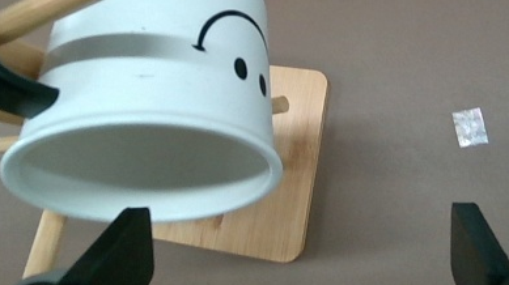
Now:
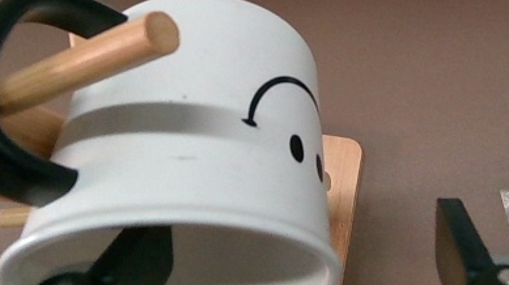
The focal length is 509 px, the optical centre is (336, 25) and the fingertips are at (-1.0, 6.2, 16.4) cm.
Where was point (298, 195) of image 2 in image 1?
[242, 104]
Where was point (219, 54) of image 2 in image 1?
out of view
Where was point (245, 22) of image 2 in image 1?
out of view
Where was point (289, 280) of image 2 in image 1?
[240, 177]
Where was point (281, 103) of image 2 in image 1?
[228, 32]
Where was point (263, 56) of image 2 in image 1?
out of view
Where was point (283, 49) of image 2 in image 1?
out of view
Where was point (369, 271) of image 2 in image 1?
[336, 186]
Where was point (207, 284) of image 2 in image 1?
[174, 184]
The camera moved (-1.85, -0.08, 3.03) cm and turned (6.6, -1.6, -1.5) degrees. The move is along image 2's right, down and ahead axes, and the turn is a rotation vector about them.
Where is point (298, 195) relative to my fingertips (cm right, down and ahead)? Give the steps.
Same point in image 1: (242, 104)
Lens distortion: small
Without the rotation = (242, 104) rotated by (-6.6, 1.6, 1.5) degrees = (252, 162)
Shift in x = 252 − 298 = -46 px
Pixels from centre = 252 − 336 = -84 px
Depth = (focal length × move right − pixels from centre × move ahead) ÷ shift = (509 × (-1.85) − (-84) × 3.03) ÷ (-46) = (-941.65 − (-254.52)) ÷ (-46) = -687.13 ÷ (-46) = 14.9 cm
Right of the camera = (x − centre x) × depth ÷ focal length = (298 − 336) × 14.9 ÷ 509 = -1.1 cm
Down from the camera = (y − centre y) × depth ÷ focal length = (195 − 25) × 14.9 ÷ 509 = 5.0 cm
From the fingertips = (right, down, depth) − fingertips = (-1.1, 5.0, 14.9) − (-1.0, 6.2, 16.4) = (-0.1, -1.2, -1.5) cm
Between the fingers? maybe
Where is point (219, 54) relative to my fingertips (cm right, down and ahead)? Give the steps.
Same point in image 1: out of view, so can't triangulate
Depth by eye ≈ 15.5 cm
Right of the camera = (x − centre x) × depth ÷ focal length = (219 − 336) × 15.5 ÷ 509 = -3.6 cm
Down from the camera = (y − centre y) × depth ÷ focal length = (54 − 25) × 15.5 ÷ 509 = 0.9 cm
From the fingertips = (right, down, depth) − fingertips = (-3.6, 0.9, 15.5) − (-1.0, 6.2, 16.4) = (-2.6, -5.3, -0.9) cm
Between the fingers? no
